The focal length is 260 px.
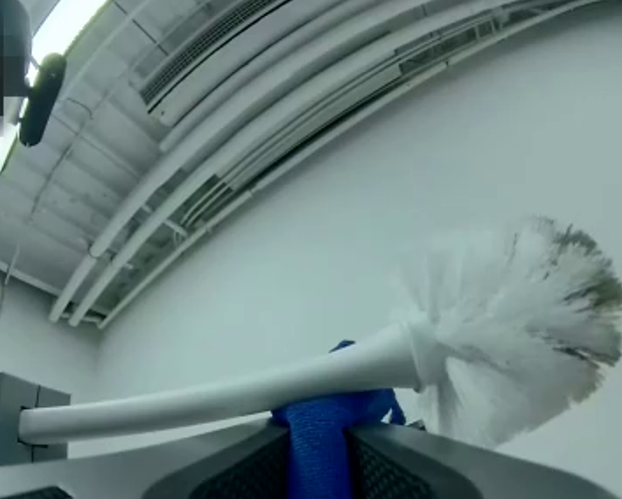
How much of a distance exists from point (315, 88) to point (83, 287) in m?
2.331

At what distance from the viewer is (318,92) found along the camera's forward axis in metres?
1.309

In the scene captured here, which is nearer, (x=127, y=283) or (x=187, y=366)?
(x=187, y=366)

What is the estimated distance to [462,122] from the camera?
1.125 metres

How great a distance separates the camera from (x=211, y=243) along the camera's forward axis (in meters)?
1.696

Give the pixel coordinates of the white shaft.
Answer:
(225, 399)

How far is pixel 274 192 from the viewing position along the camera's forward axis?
1.586 m

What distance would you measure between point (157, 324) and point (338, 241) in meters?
1.344

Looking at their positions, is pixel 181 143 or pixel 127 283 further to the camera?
pixel 127 283

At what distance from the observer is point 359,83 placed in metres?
1.395

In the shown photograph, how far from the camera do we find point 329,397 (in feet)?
0.302

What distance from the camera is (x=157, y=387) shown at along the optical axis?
1.300 meters

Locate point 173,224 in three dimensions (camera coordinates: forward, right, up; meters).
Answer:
(1.659, -0.903, 0.183)

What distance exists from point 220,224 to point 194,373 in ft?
3.177

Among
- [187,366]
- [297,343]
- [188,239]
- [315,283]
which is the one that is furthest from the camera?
[188,239]

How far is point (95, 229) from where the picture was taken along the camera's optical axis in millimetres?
1794

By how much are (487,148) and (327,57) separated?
920 millimetres

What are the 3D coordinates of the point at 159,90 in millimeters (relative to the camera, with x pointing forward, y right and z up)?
(1178, -763, 822)
